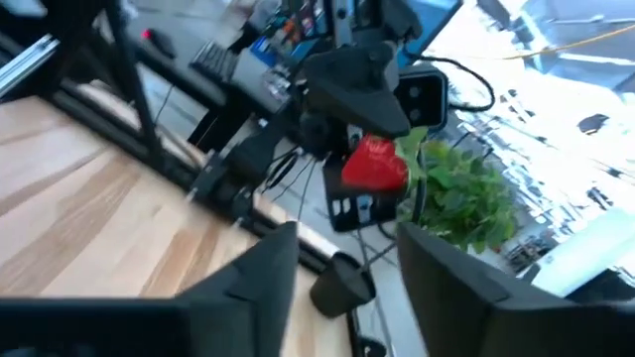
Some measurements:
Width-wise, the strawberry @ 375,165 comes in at 30 mm.
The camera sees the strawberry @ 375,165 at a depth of 163 mm.
